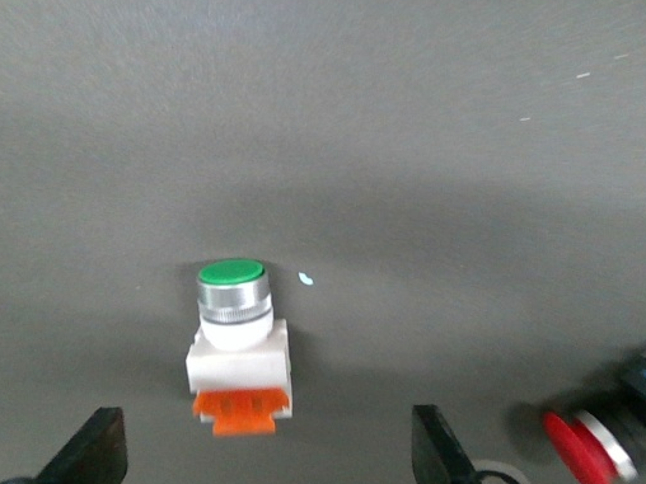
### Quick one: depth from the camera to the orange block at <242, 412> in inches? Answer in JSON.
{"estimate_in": 7.2}

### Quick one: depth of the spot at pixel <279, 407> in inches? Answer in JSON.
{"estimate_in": 7.2}

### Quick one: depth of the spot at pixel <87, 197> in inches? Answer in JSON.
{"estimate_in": 7.4}

